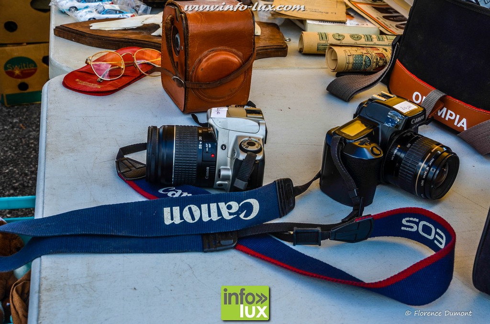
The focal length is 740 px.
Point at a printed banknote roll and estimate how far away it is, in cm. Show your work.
Position in the image: (340, 39)
Opposite edges: (299, 42), (394, 38)
Apparent span = sqrt((394 - 299)^2 + (42 - 38)^2) = 95 px
True span ≈ 15.4 cm
Depth = focal length * true span / apparent span = 740 * 15.4 / 95 = 120.0 cm
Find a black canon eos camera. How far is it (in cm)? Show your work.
Position in the image: (387, 153)
Opposite edges: (324, 149), (458, 157)
Apparent span = sqrt((458 - 324)^2 + (157 - 149)^2) = 134 px
True span ≈ 15.8 cm
Depth = focal length * true span / apparent span = 740 * 15.8 / 134 = 87.3 cm
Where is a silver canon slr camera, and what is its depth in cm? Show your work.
Position in the image: (210, 151)
Opposite edges: (146, 161), (265, 141)
Apparent span = sqrt((265 - 146)^2 + (161 - 141)^2) = 121 px
True span ≈ 13.9 cm
Depth = focal length * true span / apparent span = 740 * 13.9 / 121 = 85.0 cm
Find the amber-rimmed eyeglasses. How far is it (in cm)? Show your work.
Position in the image: (117, 63)
Opposite edges: (85, 63), (161, 61)
Apparent span = sqrt((161 - 85)^2 + (63 - 61)^2) = 76 px
True span ≈ 11.1 cm
Depth = focal length * true span / apparent span = 740 * 11.1 / 76 = 108.1 cm
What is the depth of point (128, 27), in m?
1.207
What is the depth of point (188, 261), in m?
0.785
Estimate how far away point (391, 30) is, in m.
1.244
